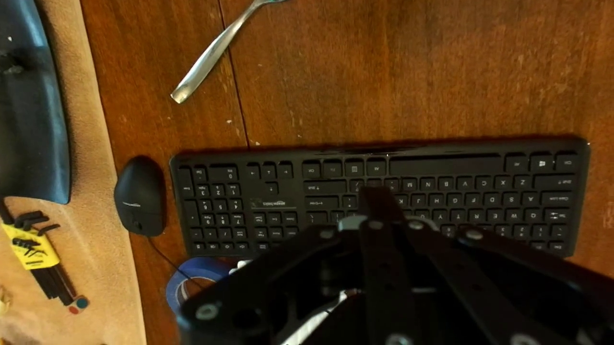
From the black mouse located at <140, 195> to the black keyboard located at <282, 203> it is 17 cm.
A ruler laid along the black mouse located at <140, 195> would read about 10 cm.
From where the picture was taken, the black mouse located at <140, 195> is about 42 cm away.
